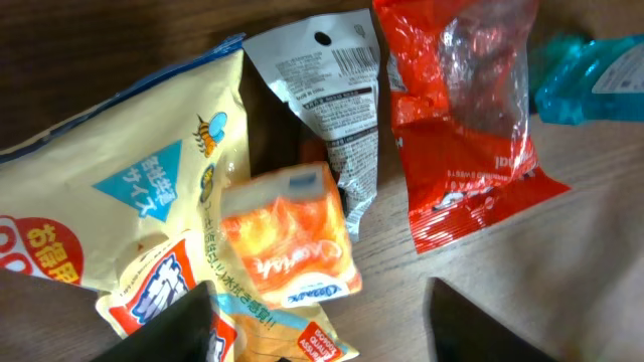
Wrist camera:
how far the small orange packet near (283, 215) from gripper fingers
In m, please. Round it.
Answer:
About 0.05 m straight-line.
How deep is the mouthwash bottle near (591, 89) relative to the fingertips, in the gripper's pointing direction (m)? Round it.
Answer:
Around 0.14 m forward.
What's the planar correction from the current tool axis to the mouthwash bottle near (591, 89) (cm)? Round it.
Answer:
You'd move 17 cm right and 3 cm up.
